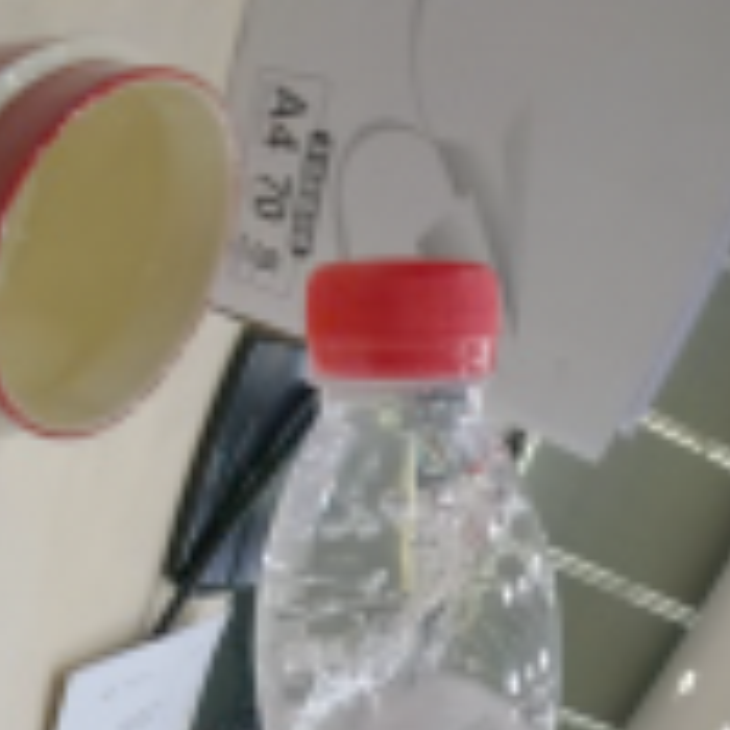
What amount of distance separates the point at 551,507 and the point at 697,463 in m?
1.200

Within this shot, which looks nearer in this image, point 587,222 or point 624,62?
point 624,62

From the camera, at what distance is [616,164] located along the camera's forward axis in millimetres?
213

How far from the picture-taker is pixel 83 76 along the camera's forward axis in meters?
0.100

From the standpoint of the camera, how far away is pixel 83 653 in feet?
1.056

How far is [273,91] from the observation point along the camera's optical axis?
260 millimetres

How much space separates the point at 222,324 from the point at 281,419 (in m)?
0.094

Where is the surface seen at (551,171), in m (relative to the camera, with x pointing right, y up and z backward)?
(0.067, 0.076, -0.226)

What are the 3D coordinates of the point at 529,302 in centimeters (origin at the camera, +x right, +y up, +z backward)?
(6.5, 2.7, -25.2)

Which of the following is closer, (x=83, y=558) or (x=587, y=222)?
(x=587, y=222)

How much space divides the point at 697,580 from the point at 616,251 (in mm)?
5149

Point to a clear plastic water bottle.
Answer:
[405,631]

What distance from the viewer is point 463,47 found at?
219 millimetres

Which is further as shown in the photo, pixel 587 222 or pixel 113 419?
pixel 587 222

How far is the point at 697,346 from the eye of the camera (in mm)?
4258

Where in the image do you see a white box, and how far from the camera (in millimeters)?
(587,47), 200 millimeters

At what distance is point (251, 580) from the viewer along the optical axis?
0.452 metres

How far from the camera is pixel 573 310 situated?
0.244 m

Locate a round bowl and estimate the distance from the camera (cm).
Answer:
(40, 215), 9.6 cm

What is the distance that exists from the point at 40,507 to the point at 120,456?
0.060 metres
